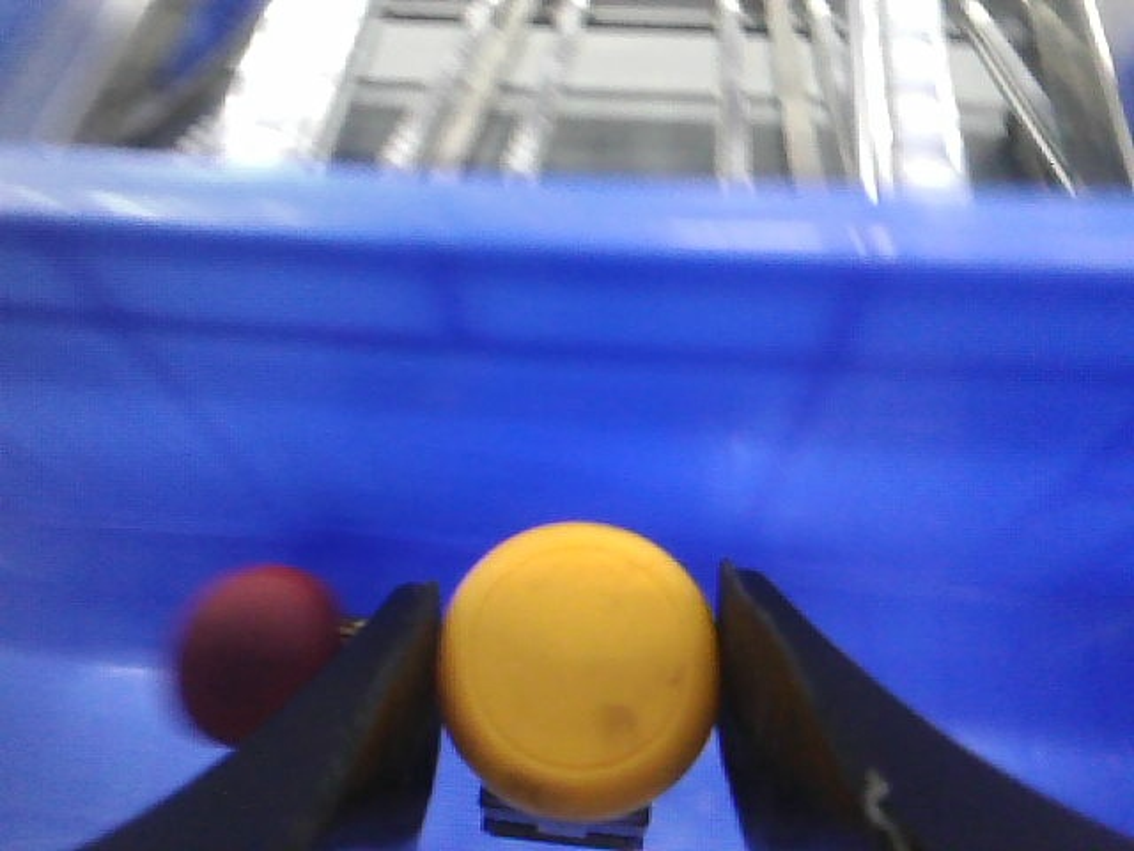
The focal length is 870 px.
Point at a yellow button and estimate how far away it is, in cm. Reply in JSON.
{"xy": [576, 663], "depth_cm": 10.5}
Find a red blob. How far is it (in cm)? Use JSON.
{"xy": [261, 630], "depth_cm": 18.5}
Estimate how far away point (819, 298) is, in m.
0.139
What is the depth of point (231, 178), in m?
0.140
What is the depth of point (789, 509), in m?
0.207
